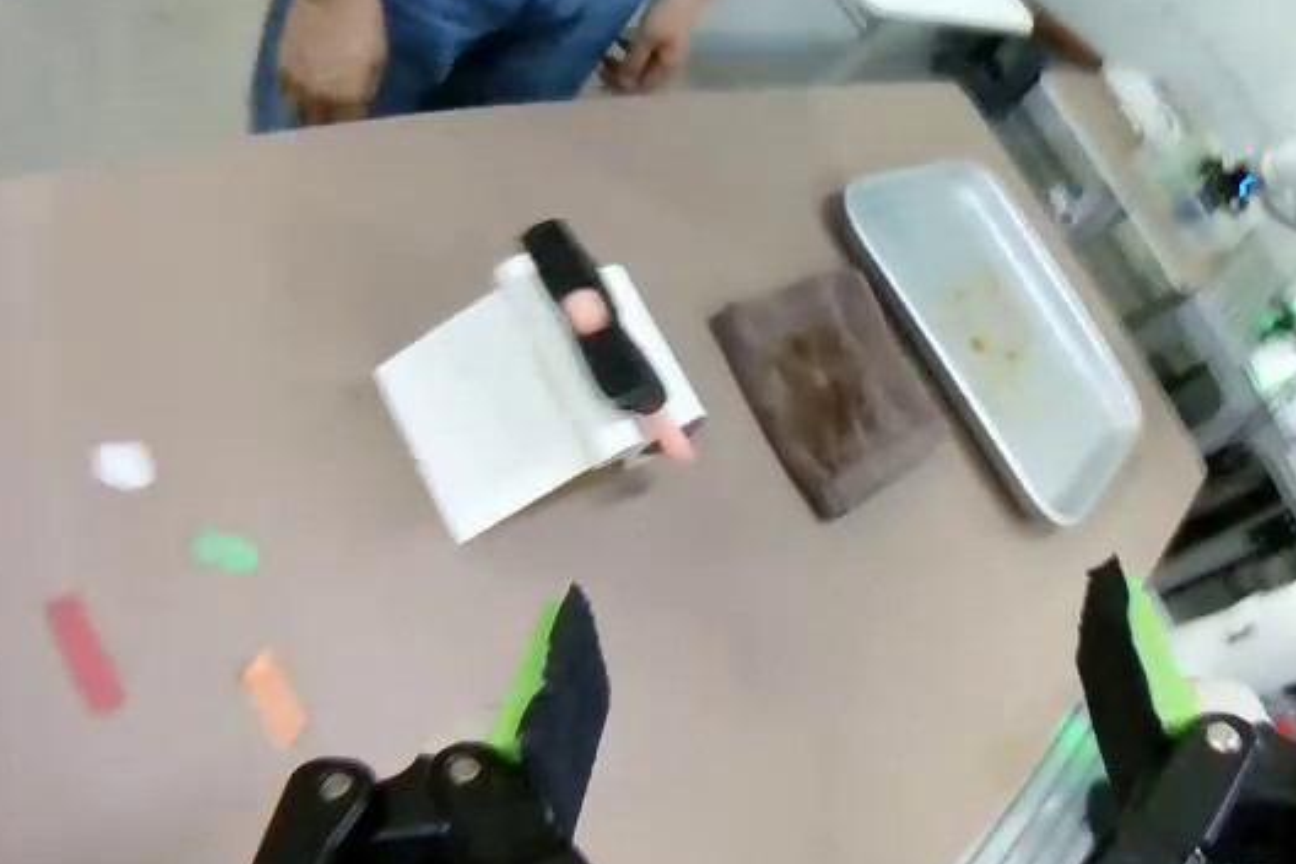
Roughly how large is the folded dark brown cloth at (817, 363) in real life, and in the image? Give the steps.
Actual size ~ 16.4 cm
Endpoints: (775, 289), (887, 485)
Apparent size = sqrt((887 - 775)**2 + (485 - 289)**2) = 226 px
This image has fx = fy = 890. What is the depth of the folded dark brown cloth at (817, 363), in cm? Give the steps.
Distance = focal length * actual size / apparent size = 890 * 16.4 / 226 = 64.6 cm
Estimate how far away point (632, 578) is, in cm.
47.6
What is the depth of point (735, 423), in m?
0.583
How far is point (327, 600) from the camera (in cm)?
36.6
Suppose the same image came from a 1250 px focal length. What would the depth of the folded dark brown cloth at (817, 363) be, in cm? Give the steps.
Distance = focal length * actual size / apparent size = 1250 * 16.4 / 226 = 90.7 cm
